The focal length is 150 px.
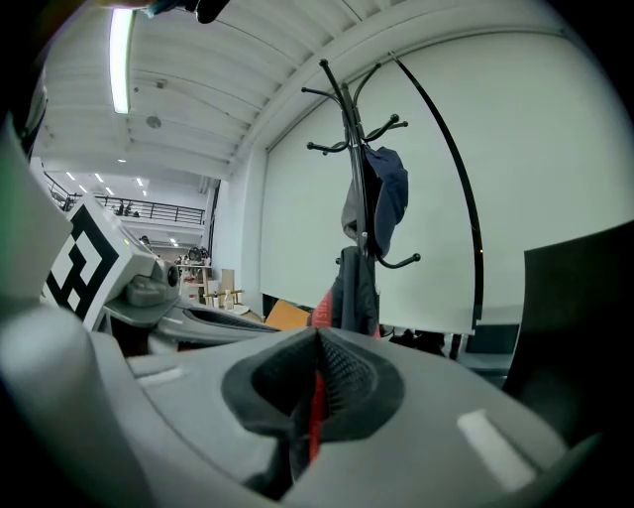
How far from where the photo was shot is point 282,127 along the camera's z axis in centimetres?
142.6

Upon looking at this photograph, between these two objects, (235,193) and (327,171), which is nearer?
(327,171)

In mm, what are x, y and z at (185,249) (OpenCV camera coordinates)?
(-6367, -132, 5783)

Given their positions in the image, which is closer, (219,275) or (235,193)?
(235,193)

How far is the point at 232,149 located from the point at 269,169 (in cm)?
117.7

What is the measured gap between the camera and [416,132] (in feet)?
1.801

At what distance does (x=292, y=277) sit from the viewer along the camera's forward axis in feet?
3.783

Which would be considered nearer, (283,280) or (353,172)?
(353,172)

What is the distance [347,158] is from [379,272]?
0.725m

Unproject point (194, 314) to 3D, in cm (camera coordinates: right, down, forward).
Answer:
(-10.9, 5.5, 10.4)

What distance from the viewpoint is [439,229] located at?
501mm

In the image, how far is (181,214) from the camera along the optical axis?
5548 mm

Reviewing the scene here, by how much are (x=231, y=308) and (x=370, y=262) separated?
88.8cm

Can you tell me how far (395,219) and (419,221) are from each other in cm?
38.9

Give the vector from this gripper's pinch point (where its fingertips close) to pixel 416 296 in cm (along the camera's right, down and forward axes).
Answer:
(41.6, 13.0, 44.0)

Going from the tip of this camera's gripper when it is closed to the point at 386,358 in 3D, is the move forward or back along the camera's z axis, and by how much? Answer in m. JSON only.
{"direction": "back", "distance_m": 0.047}

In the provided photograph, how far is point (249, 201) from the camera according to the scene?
1567mm

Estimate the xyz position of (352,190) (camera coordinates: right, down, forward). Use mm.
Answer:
(97, -179, 407)

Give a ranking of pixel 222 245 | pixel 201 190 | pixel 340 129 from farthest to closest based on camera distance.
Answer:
pixel 201 190
pixel 222 245
pixel 340 129

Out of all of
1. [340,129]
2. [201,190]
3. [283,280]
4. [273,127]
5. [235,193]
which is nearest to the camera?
[340,129]

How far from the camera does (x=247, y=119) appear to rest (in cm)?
148.7

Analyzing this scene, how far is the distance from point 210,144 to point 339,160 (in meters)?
2.376

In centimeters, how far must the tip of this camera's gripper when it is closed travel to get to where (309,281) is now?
92.3

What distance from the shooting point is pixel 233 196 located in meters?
2.010

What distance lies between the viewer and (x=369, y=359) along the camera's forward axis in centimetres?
6.2

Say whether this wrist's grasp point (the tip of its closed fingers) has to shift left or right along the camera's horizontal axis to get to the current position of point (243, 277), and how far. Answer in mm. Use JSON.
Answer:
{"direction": "left", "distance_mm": 786}

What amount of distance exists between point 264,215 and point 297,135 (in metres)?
0.929
